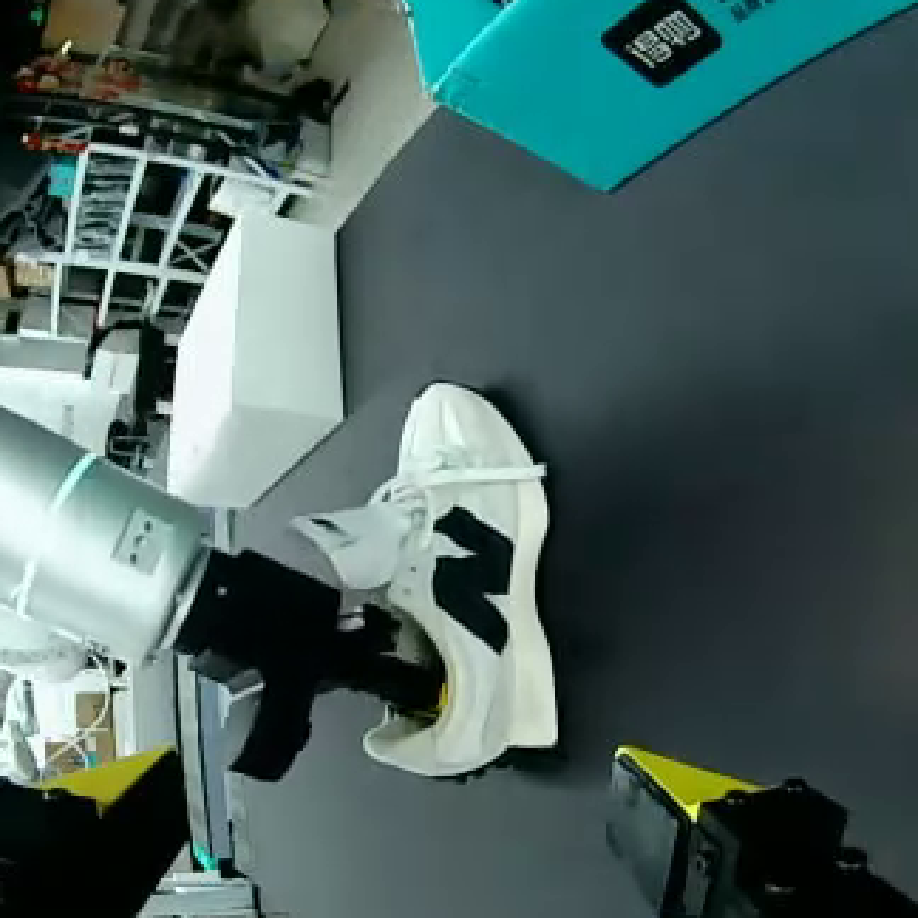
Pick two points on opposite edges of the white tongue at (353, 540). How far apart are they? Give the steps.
True size ≈ 5.0 cm
Endpoints: (349, 511), (361, 587)
Size in the image = sqrt((361 - 349)^2 + (587 - 511)^2) = 77 px
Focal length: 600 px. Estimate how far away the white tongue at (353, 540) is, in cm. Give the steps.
Distance from the camera = focal length * true size / size in the image = 600 * 5.0 / 77 = 39.0 cm
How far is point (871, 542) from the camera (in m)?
0.217
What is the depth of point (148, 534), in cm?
27.4
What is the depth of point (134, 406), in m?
3.422
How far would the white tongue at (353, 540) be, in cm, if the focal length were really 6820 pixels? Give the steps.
Distance from the camera = focal length * true size / size in the image = 6820 * 5.0 / 77 = 442.9 cm
